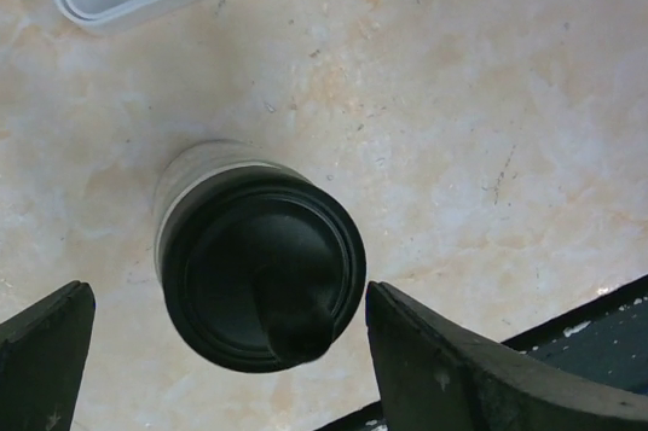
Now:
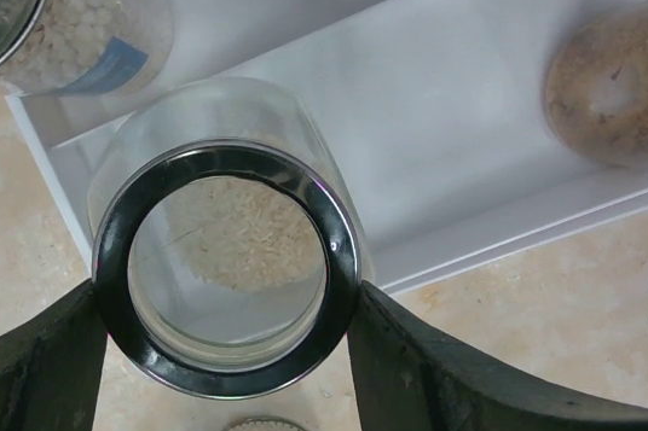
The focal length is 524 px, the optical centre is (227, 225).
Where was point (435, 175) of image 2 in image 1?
out of view
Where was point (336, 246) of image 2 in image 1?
moved
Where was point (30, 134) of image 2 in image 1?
out of view
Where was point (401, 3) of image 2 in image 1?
out of view
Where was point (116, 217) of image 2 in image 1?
moved
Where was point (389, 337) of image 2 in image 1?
on the gripper
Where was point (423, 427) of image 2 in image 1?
on the gripper
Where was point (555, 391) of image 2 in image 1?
on the gripper
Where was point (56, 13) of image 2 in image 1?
out of view
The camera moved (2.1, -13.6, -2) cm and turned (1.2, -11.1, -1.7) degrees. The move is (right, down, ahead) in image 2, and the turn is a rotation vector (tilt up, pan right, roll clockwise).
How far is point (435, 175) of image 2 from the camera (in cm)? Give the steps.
Match in image 1: out of view, so can't triangulate
Depth ≈ 23.5 cm
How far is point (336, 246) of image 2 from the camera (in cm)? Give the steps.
Match in image 1: it moved, so can't triangulate
Depth ≈ 12.8 cm
